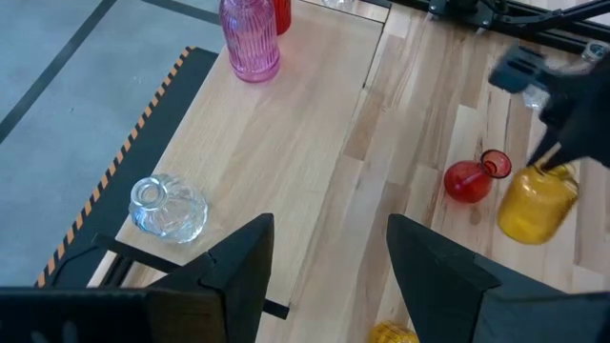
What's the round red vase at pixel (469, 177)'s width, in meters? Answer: Approximately 0.056 m
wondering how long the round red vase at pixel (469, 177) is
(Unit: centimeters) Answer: Approximately 10.1 cm
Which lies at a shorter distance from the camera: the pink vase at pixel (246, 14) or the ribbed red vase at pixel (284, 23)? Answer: The pink vase
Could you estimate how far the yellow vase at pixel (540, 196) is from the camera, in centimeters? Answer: Approximately 31.2 cm
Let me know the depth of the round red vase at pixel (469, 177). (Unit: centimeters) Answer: Approximately 45.4 cm
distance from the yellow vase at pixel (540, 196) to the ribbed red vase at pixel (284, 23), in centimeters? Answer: Approximately 36.9 cm
